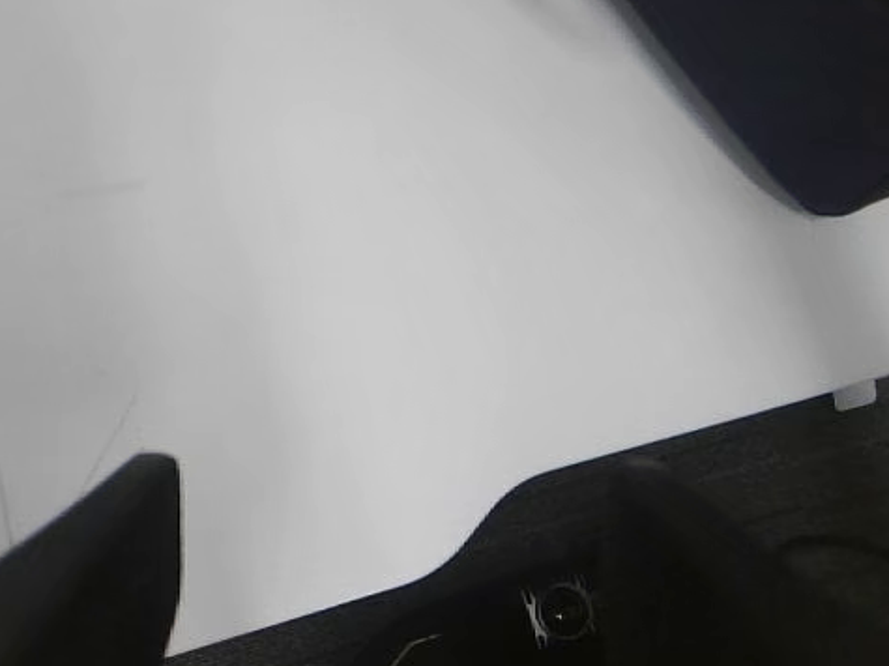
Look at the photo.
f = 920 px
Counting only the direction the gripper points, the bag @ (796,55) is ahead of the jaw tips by 28.0 centimeters.
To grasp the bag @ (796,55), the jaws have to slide right.
